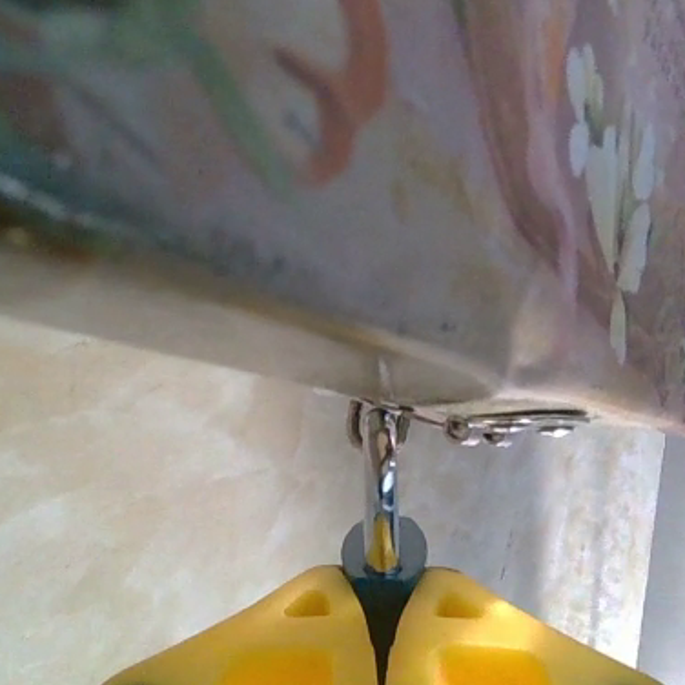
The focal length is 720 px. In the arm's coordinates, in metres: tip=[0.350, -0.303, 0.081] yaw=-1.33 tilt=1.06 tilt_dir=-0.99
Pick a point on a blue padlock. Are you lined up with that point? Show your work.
Blue padlock: at (383, 549)
Where the gripper would land, going straight down: (74, 517)
Gap right in the picture ≈ -0.001 m
Gap up in the picture ≈ 0.009 m (as if seen from straight overhead; perspective puts the point's pixel below the landing spot)
Picture right, in the arm's axes = (cos(yaw), sin(yaw)) = (cos(-1.33), sin(-1.33)) = (0.238, -0.971)
Picture up, in the arm's axes = (-sin(yaw), cos(yaw)) = (0.971, 0.238)
Move = gap right × picture right + gap up × picture up = -0.001 × (0.238, -0.971) + 0.009 × (0.971, 0.238) = (0.009, 0.003) m
Goal = tip + move = (0.350, -0.303) + (0.009, 0.003) = (0.359, -0.300) m
Distance to move = √(0.009² + 0.003²) = 0.009 m
Lined up (within 0.02 m)? 0.009 < 0.02, so yes
